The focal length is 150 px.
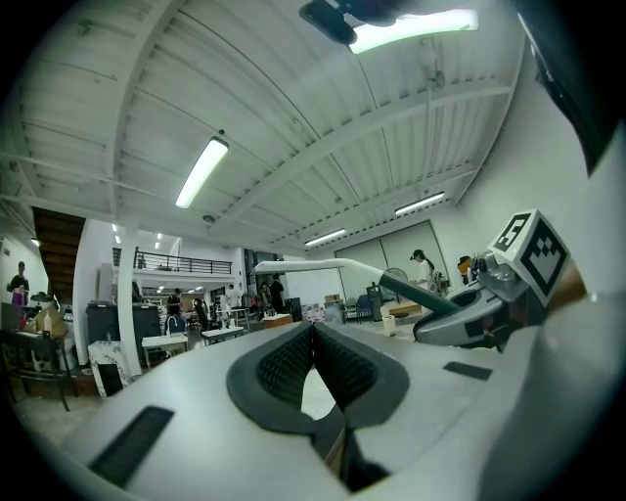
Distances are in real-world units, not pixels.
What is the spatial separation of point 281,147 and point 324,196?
131.2 cm

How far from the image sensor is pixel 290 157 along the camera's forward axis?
1697 millimetres

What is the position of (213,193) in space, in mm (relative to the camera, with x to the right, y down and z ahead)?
(-1532, -883, 1958)

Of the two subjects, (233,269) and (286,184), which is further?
(233,269)

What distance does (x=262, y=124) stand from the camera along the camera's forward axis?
120.2 centimetres

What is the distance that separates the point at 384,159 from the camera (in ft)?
6.436

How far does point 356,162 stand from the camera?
77.83 inches

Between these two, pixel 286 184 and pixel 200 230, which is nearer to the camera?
pixel 286 184

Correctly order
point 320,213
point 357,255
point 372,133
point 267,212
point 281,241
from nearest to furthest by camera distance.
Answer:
point 372,133 < point 267,212 < point 320,213 < point 281,241 < point 357,255

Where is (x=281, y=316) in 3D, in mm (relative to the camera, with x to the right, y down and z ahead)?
(-830, 1729, 3632)

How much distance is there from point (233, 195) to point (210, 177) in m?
0.488

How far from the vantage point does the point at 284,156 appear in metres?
1.661

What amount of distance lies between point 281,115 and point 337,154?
2.958 ft

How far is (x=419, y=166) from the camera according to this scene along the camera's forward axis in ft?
7.033

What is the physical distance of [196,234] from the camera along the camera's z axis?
2584 mm

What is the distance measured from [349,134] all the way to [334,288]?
437.3 centimetres

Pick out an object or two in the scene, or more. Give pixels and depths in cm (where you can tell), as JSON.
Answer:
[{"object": "squeegee", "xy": [323, 263]}, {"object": "ceiling light", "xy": [202, 171], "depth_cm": 121.8}]

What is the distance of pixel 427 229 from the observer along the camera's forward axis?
13.179 ft
